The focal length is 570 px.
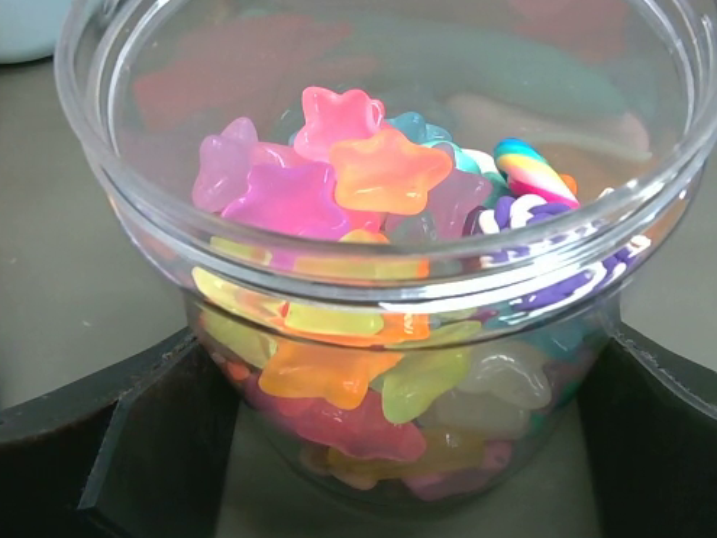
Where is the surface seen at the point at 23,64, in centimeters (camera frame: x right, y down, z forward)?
(-12.8, -7.9, 22.3)

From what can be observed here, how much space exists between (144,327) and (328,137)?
82 millimetres

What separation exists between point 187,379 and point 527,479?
8.0 cm

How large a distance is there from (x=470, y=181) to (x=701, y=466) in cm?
5.9

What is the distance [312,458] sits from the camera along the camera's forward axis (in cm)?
11.1

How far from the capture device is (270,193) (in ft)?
0.340

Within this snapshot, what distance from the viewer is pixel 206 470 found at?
0.120m

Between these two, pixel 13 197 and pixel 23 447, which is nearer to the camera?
pixel 23 447

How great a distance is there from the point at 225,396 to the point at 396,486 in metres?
0.044

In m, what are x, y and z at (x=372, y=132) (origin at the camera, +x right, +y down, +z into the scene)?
(0.003, -0.027, 0.113)

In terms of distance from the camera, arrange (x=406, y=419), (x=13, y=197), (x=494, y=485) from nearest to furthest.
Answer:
1. (x=406, y=419)
2. (x=494, y=485)
3. (x=13, y=197)

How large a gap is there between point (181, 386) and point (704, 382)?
0.091 meters

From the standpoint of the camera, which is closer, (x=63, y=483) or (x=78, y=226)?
(x=63, y=483)

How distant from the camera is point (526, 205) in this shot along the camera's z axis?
10.1 centimetres

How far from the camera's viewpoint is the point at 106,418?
0.083 meters

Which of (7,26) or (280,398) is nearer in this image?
(280,398)

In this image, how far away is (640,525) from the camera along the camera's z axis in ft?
0.319

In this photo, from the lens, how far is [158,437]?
99 millimetres

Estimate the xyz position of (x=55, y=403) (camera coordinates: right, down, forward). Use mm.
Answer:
(-45, 20, 89)

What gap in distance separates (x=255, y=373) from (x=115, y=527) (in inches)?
1.14

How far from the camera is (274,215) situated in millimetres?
101

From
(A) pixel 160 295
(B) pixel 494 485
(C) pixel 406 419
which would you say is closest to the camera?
(C) pixel 406 419

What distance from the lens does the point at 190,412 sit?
112 millimetres
